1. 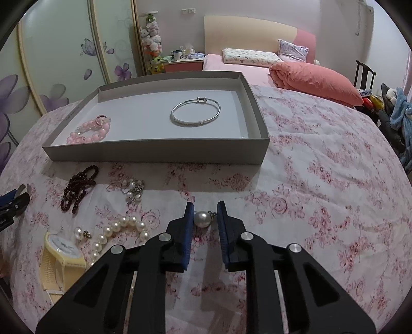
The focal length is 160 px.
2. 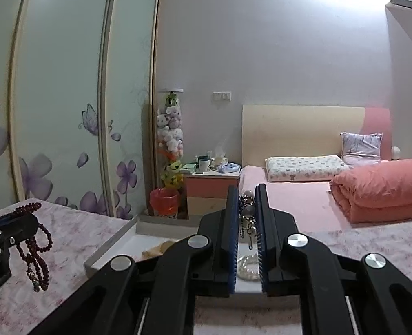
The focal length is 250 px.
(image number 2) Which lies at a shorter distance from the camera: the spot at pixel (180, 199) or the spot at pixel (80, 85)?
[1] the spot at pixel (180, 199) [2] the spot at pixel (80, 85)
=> [2]
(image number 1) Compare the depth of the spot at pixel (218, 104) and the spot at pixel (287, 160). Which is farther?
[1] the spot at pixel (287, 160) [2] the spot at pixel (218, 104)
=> [2]
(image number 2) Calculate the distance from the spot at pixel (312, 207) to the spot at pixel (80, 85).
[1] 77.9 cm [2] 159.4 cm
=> [2]
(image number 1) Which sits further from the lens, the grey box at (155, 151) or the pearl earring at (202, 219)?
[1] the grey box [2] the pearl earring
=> [1]
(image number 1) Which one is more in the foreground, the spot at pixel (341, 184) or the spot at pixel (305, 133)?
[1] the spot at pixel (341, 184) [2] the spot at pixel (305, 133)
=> [1]
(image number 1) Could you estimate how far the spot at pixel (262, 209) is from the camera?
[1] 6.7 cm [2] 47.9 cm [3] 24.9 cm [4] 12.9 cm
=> [4]
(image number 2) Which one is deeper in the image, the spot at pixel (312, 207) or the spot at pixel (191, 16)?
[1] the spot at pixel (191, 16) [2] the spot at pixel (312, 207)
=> [1]
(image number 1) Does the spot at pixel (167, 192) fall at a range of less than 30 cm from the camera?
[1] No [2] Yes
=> [2]
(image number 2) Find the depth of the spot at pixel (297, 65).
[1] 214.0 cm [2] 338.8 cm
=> [1]
